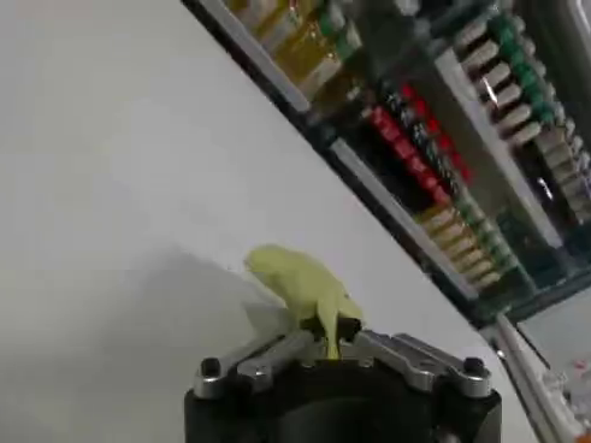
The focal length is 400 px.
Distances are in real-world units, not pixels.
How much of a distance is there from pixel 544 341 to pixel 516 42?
2.223 meters

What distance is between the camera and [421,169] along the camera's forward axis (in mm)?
1204

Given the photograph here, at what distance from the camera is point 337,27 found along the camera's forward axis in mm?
990

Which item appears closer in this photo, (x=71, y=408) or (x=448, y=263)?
(x=71, y=408)

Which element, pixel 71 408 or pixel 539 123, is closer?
pixel 71 408

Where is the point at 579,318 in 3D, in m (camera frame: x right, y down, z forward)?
(1.789, 0.610, 2.427)

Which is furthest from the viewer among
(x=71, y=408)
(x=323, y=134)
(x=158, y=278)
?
(x=323, y=134)

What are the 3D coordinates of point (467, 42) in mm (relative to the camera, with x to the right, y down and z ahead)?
(453, -470, 1034)

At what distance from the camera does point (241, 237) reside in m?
0.313

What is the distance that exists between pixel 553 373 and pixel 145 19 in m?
1.436

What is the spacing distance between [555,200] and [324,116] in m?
0.892

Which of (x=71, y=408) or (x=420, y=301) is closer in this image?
(x=71, y=408)

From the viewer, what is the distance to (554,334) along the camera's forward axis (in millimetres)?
2508

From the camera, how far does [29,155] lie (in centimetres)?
19.9

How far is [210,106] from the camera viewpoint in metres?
0.402

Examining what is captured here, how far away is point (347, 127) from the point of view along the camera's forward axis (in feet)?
3.327

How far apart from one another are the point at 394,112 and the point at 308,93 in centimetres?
25.0

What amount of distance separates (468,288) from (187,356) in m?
1.445

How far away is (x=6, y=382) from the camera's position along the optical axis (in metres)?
0.139

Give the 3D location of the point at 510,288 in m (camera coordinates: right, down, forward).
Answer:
(0.789, 0.245, 1.425)

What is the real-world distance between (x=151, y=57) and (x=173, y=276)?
230mm

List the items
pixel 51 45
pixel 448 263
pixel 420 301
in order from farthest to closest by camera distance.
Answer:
pixel 448 263 > pixel 420 301 > pixel 51 45

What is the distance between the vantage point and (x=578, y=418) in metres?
1.328
